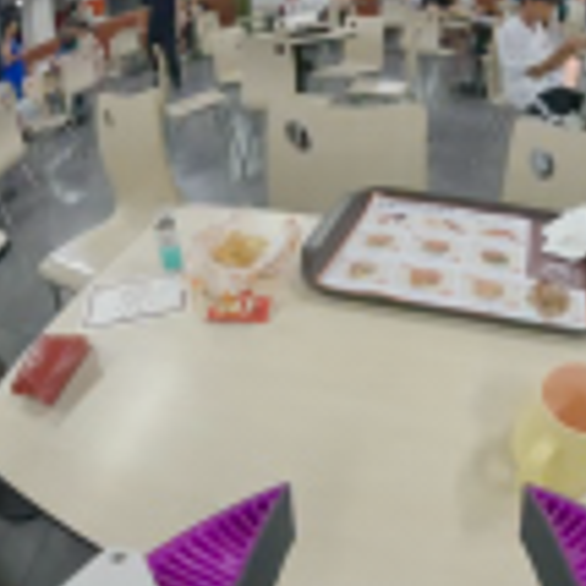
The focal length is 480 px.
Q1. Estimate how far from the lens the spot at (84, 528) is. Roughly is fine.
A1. approximately 0.39m

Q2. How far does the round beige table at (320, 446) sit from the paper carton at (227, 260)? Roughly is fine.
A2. approximately 0.30m

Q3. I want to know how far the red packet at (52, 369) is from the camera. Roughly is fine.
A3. approximately 0.53m

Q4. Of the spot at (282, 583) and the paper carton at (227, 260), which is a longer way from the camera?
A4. the paper carton at (227, 260)

